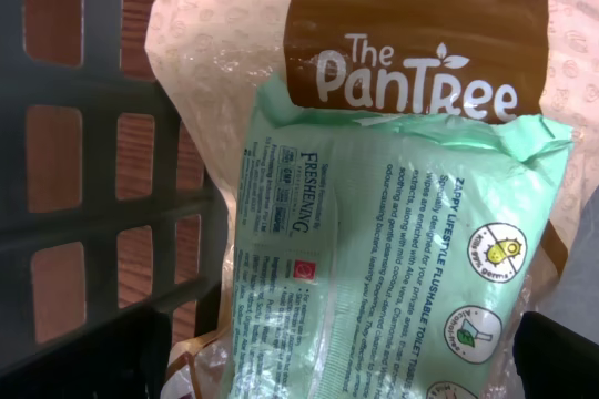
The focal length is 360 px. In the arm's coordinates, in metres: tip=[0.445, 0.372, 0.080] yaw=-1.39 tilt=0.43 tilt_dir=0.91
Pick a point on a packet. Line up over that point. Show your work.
Packet: pixel (395, 204)
Spot straight below the gripper: (334, 327)
Gap right in the picture ≈ 0.016 m
Gap up in the picture ≈ 0.035 m
Picture right, in the arm's axes = (cos(yaw), sin(yaw)) = (cos(-1.39), sin(-1.39)) = (0.180, -0.984)
Picture up, in the arm's axes = (-sin(yaw), cos(yaw)) = (0.984, 0.180)
Move = gap right × picture right + gap up × picture up = 0.016 × (0.180, -0.984) + 0.035 × (0.984, 0.180) = (0.037, -0.009) m
Goal = tip + move = (0.445, 0.372) + (0.037, -0.009) = (0.482, 0.363) m
Length of the move = √(0.037² + (-0.009)²) = 0.038 m
Lined up already (within 0.02 m)? 0.038 ≥ 0.02, so no
